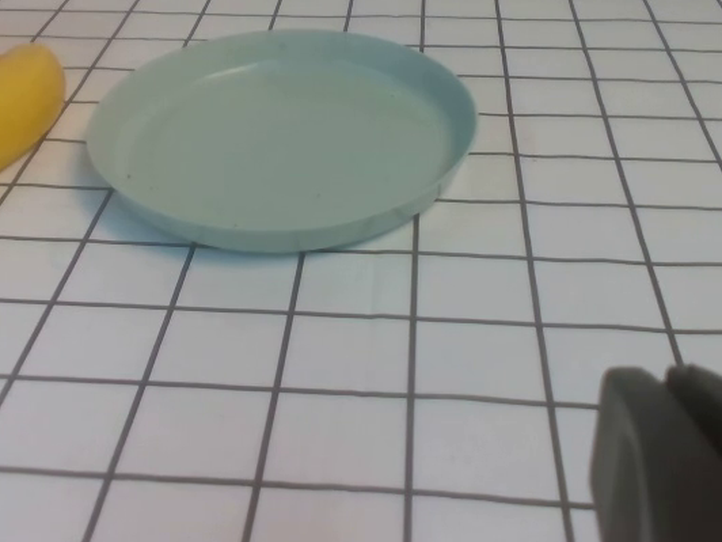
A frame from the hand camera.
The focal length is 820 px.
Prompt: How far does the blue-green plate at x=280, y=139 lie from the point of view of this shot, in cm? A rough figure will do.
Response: Approximately 43 centimetres

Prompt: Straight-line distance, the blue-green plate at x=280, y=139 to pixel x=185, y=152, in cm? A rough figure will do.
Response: Approximately 5 centimetres

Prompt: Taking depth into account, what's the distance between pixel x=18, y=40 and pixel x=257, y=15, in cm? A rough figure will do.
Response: Approximately 15 centimetres

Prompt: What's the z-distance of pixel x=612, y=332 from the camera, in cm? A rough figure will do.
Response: Approximately 33 centimetres

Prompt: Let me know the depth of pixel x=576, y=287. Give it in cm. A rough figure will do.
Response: Approximately 35 centimetres

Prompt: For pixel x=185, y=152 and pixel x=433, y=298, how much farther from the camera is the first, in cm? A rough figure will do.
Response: Approximately 8 centimetres

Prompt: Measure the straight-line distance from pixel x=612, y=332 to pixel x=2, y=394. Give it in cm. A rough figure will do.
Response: Approximately 23 centimetres

